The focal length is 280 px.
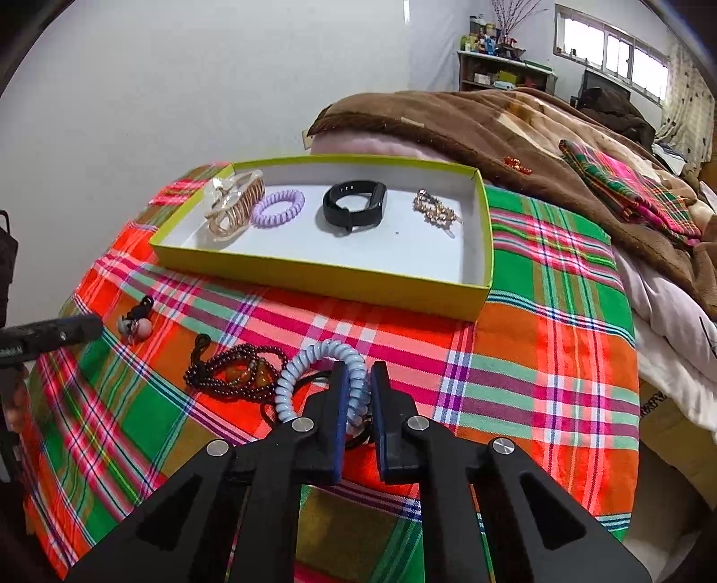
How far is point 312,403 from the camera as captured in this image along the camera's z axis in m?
0.093

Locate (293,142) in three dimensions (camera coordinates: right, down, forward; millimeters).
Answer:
(-267, -675, 1018)

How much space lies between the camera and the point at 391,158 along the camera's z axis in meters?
0.237

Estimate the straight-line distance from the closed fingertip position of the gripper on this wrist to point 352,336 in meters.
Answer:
0.036

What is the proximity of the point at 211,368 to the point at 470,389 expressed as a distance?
14.8 centimetres

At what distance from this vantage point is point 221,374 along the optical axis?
149mm

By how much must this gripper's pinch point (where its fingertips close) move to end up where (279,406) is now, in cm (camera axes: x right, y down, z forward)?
(-3.9, 1.6, -0.2)

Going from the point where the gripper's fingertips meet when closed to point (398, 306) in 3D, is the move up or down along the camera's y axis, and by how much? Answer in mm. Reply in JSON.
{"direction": "up", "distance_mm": 34}

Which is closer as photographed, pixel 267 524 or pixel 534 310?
pixel 267 524

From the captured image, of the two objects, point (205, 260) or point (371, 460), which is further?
point (205, 260)

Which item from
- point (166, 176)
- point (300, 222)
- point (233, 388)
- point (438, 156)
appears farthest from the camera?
point (166, 176)

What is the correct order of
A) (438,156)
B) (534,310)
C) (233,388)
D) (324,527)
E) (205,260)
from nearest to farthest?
1. (324,527)
2. (233,388)
3. (534,310)
4. (205,260)
5. (438,156)

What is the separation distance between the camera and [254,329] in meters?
0.169

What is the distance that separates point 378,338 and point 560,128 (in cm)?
82.3

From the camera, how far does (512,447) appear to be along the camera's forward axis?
6.1 centimetres

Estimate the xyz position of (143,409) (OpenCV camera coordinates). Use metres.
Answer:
(-0.145, 0.074, 0.136)

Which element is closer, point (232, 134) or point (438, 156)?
point (438, 156)

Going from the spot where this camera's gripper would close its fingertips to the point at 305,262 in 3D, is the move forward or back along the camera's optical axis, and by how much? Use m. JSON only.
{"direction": "forward", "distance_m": 0.027}

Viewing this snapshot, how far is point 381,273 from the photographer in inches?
5.75

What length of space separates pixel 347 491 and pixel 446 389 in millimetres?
72

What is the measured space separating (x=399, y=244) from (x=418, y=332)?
0.077 m

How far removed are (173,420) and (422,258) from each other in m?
0.201

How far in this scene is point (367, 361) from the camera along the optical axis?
5.90 inches

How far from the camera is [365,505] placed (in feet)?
0.338

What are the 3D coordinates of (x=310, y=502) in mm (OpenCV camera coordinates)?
(-22, 96, 105)

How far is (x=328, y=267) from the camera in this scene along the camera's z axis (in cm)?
15.4

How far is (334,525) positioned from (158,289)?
23.0 cm
